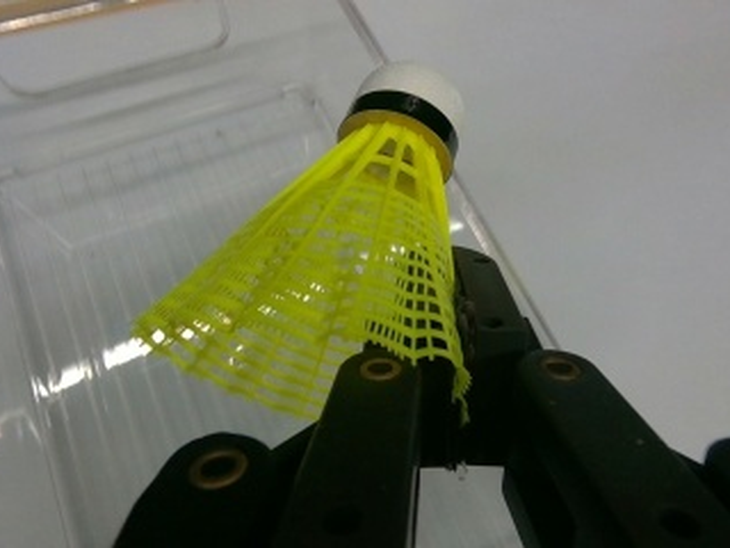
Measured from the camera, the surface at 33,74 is 25 cm away.
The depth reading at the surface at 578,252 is 22 cm.
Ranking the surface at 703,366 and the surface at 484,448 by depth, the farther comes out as the surface at 703,366.
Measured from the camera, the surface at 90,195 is 23 cm away.
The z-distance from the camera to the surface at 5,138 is 23 cm.
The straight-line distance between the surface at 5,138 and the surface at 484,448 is 26 cm.
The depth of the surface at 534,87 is 26 cm.
